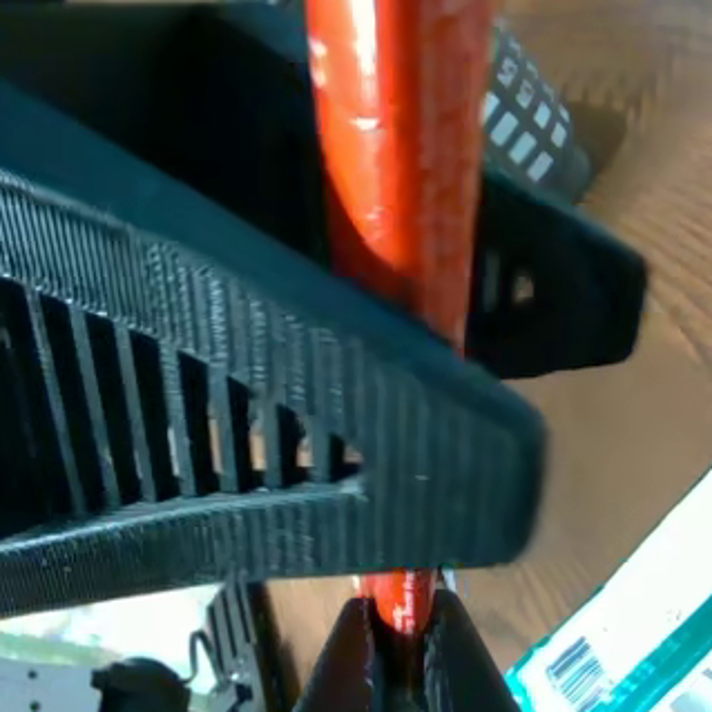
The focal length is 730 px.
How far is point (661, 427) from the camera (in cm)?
42.0
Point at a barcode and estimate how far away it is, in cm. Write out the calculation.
Pixel: (579, 675)
Edges: (563, 651), (597, 701)
Size in pixels = sqrt((597 - 563)**2 + (701 - 651)**2) = 60 px
Real size ~ 3.0 cm
Distance from the camera = focal length * real size / size in pixels = 730 * 3.0 / 60 = 36.5 cm
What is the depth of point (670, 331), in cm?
44.7
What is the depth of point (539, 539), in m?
0.451
